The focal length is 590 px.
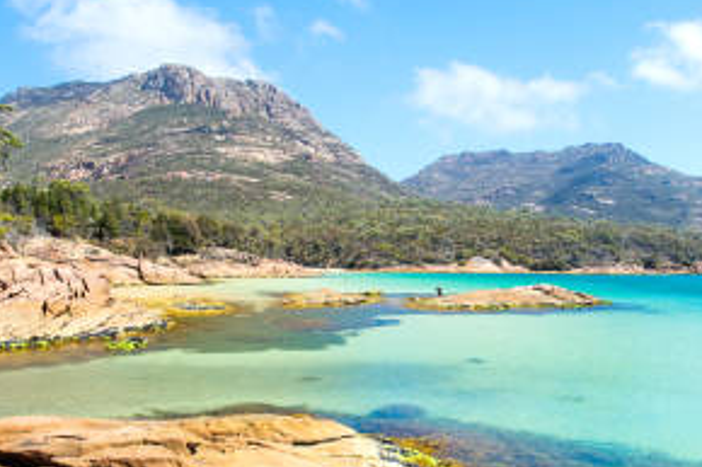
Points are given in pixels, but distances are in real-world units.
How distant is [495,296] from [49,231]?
51912 millimetres

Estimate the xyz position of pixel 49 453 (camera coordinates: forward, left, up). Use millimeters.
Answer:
(9266, 5069, -3712)

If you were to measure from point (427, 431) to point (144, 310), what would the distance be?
966 inches

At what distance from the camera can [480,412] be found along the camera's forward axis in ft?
58.3

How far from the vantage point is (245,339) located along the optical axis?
30.0 metres

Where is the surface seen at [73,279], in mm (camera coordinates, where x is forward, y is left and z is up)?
(34185, 16842, -2907)

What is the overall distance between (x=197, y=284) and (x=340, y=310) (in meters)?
28.1

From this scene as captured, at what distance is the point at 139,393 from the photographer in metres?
18.5

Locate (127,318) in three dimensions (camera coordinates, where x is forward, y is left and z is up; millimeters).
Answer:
(32541, 12944, -4975)

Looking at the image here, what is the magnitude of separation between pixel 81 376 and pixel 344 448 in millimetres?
12710

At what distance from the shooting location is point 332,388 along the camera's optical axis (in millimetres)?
20441

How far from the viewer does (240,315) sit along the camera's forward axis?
40176 mm

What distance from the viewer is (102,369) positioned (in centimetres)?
2220

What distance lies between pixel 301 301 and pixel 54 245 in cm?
2842

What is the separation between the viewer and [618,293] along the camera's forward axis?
75.7 metres

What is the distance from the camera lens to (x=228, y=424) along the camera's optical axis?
12648 mm

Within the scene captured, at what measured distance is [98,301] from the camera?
33.7 metres

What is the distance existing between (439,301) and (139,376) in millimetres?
33476
